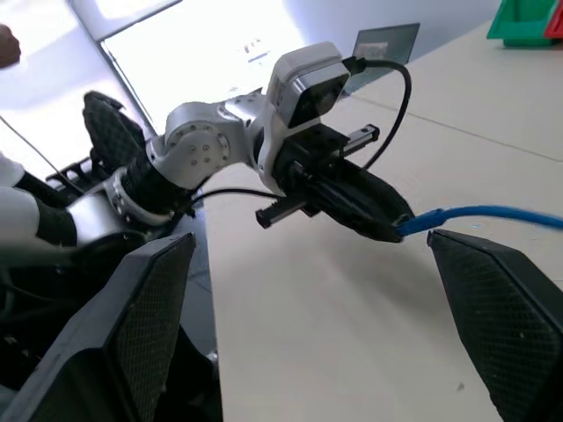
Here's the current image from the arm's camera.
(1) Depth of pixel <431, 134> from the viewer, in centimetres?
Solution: 48.1 cm
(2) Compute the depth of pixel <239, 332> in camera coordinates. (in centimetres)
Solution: 32.8 cm
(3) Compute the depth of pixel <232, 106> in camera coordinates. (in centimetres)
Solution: 31.7 cm
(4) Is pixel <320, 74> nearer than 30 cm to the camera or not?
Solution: yep
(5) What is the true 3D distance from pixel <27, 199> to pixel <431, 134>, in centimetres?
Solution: 47.7 cm
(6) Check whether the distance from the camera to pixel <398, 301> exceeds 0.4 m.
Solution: nope
